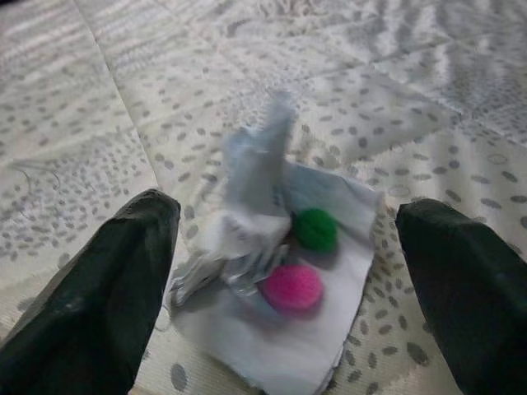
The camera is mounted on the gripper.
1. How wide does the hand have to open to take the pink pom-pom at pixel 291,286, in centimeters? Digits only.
2.1
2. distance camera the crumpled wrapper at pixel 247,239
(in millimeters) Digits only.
126
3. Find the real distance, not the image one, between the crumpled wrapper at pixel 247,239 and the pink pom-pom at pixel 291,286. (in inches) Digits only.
0.9
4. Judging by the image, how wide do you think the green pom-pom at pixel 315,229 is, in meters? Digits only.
0.019
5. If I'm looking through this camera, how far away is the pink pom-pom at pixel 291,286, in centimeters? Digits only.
12.3
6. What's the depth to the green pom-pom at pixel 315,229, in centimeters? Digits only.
13.6
